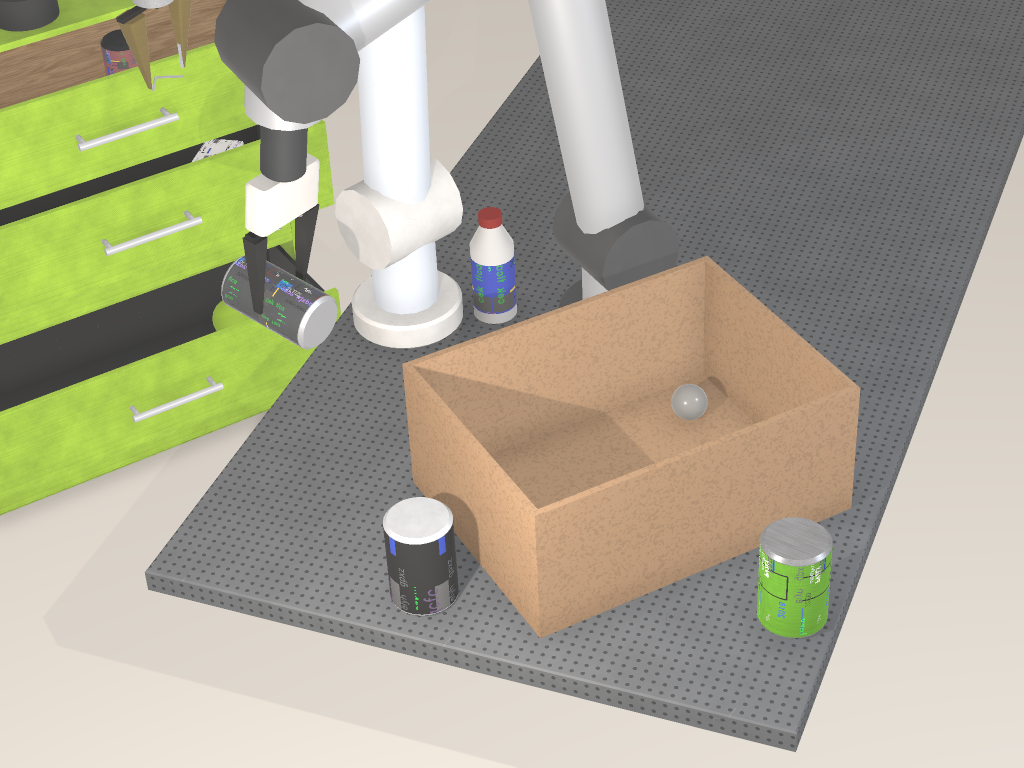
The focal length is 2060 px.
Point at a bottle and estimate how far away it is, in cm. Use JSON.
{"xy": [493, 269], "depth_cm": 257.4}
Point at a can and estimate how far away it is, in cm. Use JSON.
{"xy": [282, 304], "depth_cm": 228.1}
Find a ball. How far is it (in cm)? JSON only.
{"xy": [689, 401], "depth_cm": 241.9}
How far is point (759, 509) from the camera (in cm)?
223.6
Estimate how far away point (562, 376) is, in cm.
240.1
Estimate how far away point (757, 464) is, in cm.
219.5
